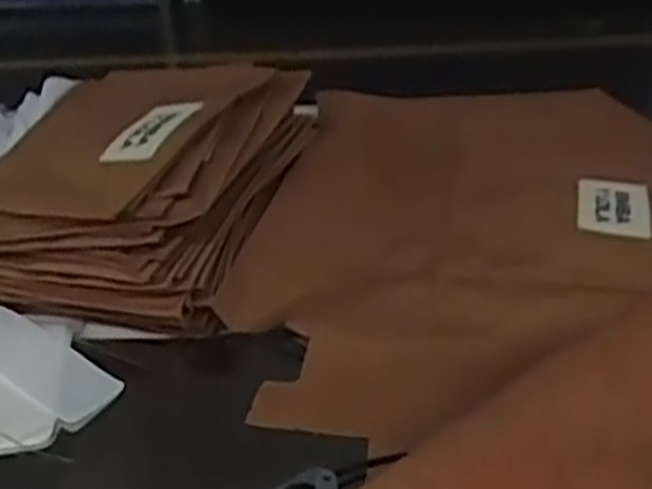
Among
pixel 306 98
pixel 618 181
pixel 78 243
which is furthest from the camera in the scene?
pixel 306 98

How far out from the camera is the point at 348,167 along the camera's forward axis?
1.891 feet

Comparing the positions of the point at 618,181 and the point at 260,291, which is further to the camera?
the point at 618,181

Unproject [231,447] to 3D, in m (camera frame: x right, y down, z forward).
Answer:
(-0.053, 0.114, 0.497)

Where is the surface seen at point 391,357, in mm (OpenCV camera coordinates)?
(35, 61, 479)

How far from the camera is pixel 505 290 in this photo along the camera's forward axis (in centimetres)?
49.6

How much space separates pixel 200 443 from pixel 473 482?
9.36 inches

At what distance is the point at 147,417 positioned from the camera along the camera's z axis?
1.661 feet

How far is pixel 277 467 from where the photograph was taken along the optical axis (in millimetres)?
494

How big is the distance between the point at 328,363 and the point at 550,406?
0.191 meters

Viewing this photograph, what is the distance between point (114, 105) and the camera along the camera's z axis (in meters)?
0.580

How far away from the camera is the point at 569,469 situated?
0.298 meters

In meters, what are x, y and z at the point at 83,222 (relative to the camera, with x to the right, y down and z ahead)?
(-0.125, -0.012, 0.458)

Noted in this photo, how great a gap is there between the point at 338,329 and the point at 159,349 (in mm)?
99

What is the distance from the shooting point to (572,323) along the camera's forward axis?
488 millimetres

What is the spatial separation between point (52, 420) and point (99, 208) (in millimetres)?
107

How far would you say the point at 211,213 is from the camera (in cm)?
47.4

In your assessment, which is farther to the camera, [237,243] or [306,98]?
[306,98]

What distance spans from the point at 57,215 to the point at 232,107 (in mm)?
129

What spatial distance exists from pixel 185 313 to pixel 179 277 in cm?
1.9

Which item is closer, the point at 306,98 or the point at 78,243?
the point at 78,243

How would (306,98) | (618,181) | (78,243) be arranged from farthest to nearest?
(306,98) → (618,181) → (78,243)

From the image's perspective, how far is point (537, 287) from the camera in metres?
0.498
